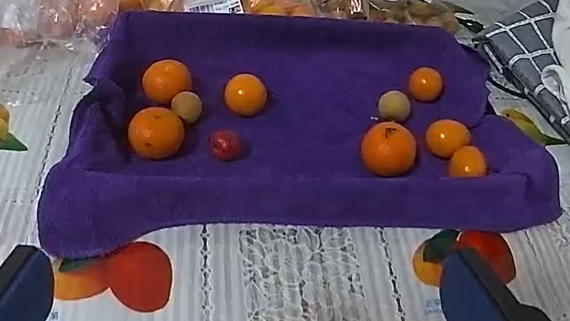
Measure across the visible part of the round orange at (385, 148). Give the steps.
Physical span ≈ 4.2 cm
Edge pixels: (360, 148), (416, 148)
Apparent span = 416 − 360 = 56 px
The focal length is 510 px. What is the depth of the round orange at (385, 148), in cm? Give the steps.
Depth = focal length × physical span ÷ apparent span = 510 × 4.2 ÷ 56 = 38.2 cm
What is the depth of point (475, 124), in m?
0.41
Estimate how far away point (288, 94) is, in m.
0.45
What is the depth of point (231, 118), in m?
0.42
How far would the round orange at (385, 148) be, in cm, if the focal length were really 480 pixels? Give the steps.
Depth = focal length × physical span ÷ apparent span = 480 × 4.2 ÷ 56 = 36.0 cm
